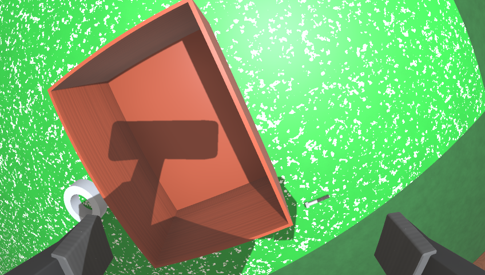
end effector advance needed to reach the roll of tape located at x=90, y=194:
139mm
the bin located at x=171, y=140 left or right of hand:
Left
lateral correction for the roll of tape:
Left: 167mm
